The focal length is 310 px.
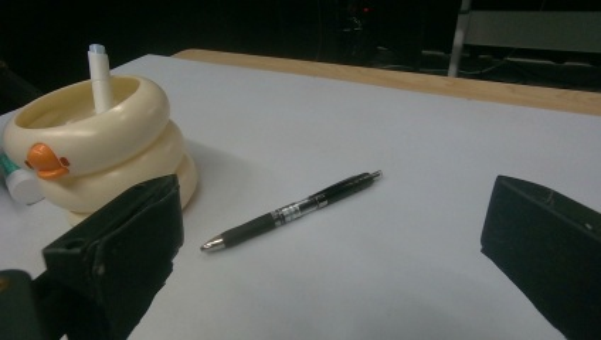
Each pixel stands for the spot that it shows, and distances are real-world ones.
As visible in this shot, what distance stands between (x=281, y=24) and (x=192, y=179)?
1468mm

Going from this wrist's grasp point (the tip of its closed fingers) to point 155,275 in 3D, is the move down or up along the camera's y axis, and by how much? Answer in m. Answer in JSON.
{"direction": "down", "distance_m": 0.018}

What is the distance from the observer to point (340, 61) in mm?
1747

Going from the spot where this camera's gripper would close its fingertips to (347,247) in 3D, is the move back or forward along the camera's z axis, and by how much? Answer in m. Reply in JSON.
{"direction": "forward", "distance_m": 0.096}

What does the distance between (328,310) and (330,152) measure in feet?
0.502

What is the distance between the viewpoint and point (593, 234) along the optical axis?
0.060 m

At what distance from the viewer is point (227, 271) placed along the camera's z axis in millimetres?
205

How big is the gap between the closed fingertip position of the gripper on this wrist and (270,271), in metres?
0.111

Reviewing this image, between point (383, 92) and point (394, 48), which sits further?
point (394, 48)

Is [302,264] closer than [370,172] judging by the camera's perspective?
Yes

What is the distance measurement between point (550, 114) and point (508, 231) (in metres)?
0.300

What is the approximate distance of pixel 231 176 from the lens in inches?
11.12

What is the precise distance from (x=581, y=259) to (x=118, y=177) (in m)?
0.222

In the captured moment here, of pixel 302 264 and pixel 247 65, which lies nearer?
pixel 302 264

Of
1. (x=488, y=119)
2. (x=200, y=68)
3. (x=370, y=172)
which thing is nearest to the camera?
(x=370, y=172)

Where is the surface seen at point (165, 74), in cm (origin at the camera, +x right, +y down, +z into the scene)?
(-22.8, -16.2, 52.0)

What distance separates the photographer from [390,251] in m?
0.202

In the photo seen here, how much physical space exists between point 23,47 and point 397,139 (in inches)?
25.18

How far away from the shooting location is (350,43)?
178.8 centimetres

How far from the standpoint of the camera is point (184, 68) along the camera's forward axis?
53.3 cm

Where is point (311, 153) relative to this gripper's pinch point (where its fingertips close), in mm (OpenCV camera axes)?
(2, -22, 182)

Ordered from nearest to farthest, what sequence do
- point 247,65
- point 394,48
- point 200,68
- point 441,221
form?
1. point 441,221
2. point 200,68
3. point 247,65
4. point 394,48

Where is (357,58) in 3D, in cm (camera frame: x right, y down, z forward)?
(35.6, -68.5, 189.6)

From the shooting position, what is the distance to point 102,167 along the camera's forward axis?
19.1 cm

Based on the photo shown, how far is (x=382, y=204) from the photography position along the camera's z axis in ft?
0.767

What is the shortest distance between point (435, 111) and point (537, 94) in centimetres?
14.8

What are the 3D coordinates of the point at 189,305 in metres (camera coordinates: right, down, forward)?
(-0.068, 0.084, 0.189)
